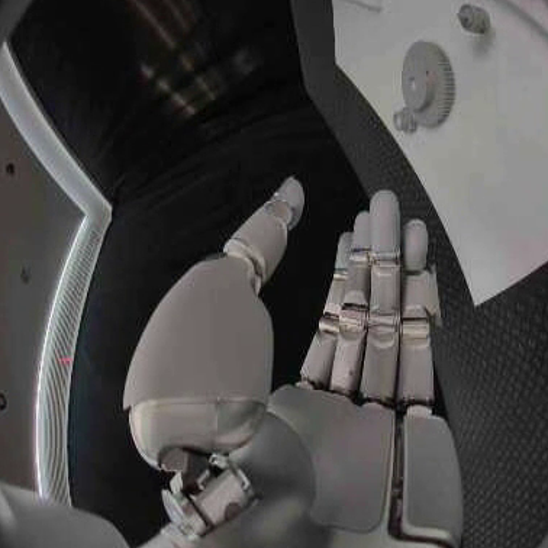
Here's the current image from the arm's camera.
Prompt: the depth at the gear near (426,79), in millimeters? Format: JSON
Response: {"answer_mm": 93}

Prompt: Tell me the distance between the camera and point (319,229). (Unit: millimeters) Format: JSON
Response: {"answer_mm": 695}

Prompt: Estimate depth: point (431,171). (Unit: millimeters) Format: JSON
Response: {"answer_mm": 144}

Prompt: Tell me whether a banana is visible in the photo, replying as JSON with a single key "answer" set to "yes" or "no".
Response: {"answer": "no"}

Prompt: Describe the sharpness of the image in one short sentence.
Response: The image is somewhat soft and lacks fine detail.

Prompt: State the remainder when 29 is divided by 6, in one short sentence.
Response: The remainder is 5.

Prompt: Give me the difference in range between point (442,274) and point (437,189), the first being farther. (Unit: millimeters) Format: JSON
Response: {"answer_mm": 25}

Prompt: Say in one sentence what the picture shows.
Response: A grey robotic hand with its fingers extended is seen over a dark background, with a toothed gear and smaller parts on a white surface at the upper right.

